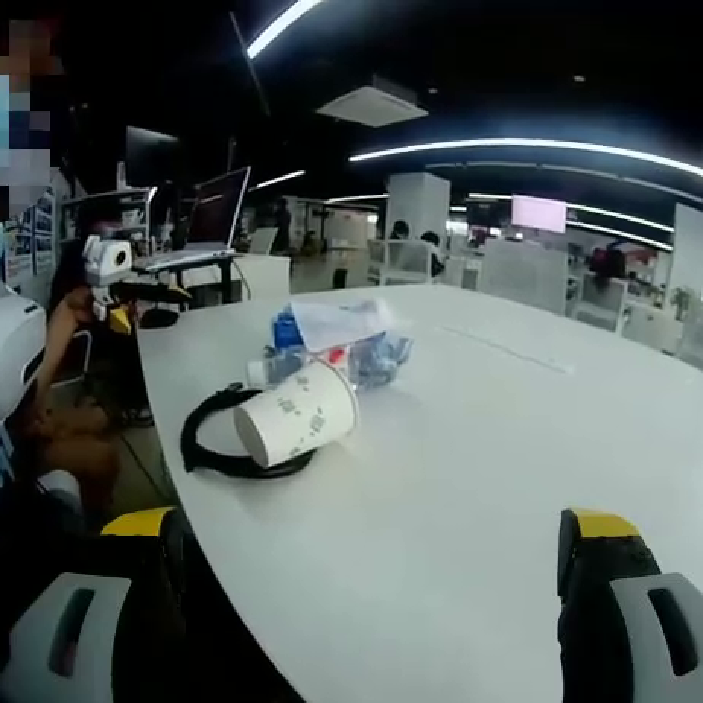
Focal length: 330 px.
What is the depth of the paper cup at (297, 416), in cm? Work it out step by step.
True size ≈ 5.6 cm
Edges: (278, 385), (316, 446)
Apparent size = √((316 − 278)² + (446 − 385)²) = 72 px
Distance = focal length × true size / apparent size = 330 × 5.6 / 72 = 25.7 cm
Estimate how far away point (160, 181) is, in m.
1.281
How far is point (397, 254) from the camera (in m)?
3.065
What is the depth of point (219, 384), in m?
0.392
